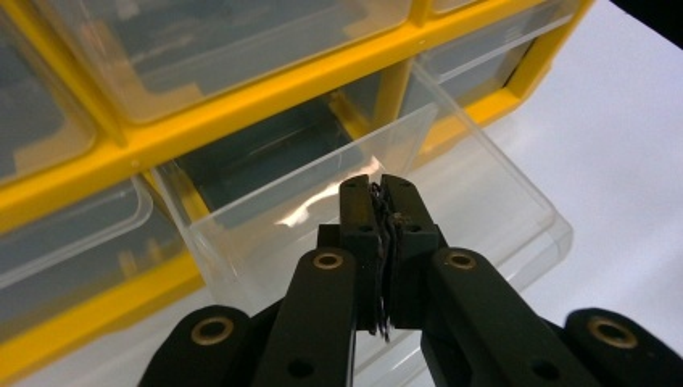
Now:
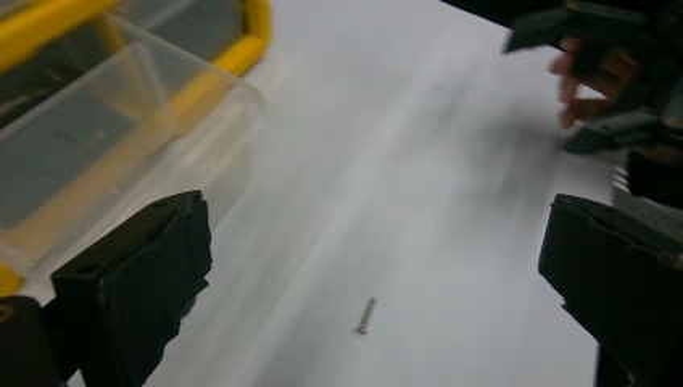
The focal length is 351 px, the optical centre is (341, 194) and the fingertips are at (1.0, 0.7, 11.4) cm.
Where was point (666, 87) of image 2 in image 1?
out of view
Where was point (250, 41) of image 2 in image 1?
[506, 97]
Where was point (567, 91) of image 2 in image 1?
out of view
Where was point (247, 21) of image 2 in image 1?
[511, 76]
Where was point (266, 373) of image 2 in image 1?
out of view
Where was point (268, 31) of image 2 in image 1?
[528, 93]
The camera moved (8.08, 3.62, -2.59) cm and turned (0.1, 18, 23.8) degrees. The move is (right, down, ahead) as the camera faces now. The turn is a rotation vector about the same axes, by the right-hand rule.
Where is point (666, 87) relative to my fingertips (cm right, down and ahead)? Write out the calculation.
In image 1: out of view, so can't triangulate
Estimated depth ≈ 20.1 cm
Right of the camera ≈ 18.8 cm
Down from the camera ≈ -6.1 cm
Offset = (right, down, depth) - fingertips = (18.8, -6.1, 20.1) - (1.0, 0.7, 11.4) = (17.8, -6.8, 8.7) cm
Between the fingers? no
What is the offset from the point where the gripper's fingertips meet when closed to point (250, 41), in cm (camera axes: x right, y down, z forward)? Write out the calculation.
In image 1: (506, 97)
Lens distortion: small
Corrected for the turn = (506, 97) rotated by (-0.1, -18, -23.8) degrees = (340, 72)
Shift in x = 340 - 250 = 90 px
Pixels from centre = 340 - 341 = -1 px
Depth = (focal length * move right - pixels from centre * move ahead) / shift = (351 * 8.08 - (-1) * (-2.59)) / 90 = (2836.08 - 2.59) / 90 = 2833.49 / 90 = 31.5 cm
Right of the camera ≈ -8.3 cm
Down from the camera ≈ -13.9 cm
Offset = (right, down, depth) - fingertips = (-8.3, -13.9, 31.5) - (1.0, 0.7, 11.4) = (-9.3, -14.6, 20.1) cm
Between the fingers? no
